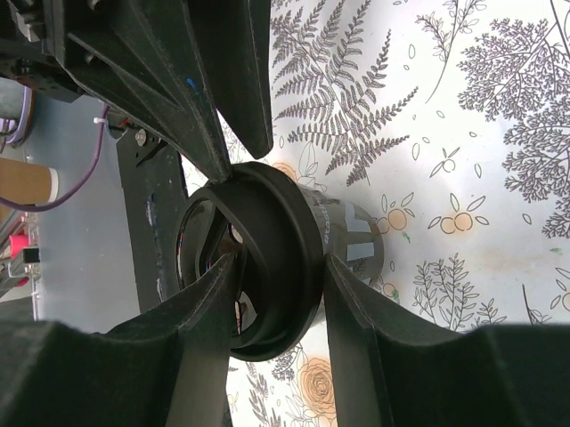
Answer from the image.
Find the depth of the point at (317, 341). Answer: 24.5 centimetres
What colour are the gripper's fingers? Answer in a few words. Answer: Black
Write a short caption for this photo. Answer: Gripper holding a round object above a botanical-print surface
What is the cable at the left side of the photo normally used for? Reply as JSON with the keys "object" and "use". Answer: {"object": "cable", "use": "carrying power or data between devices"}
